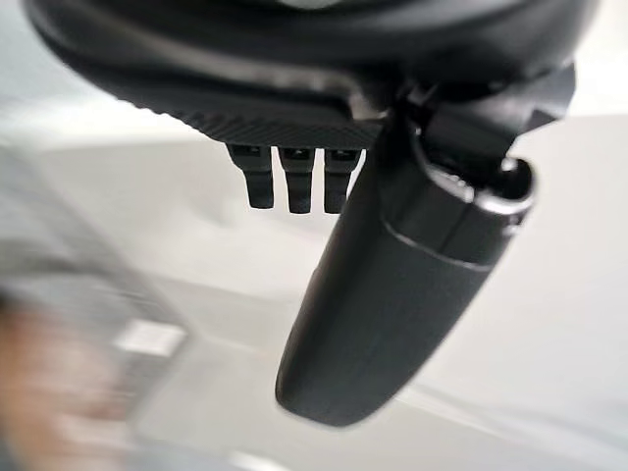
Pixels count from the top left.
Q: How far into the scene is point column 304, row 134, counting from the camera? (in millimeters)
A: Close to 70 mm.
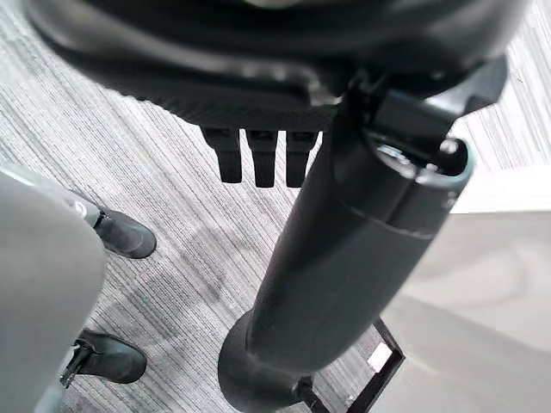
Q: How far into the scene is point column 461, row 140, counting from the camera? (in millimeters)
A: Close to 69 mm.
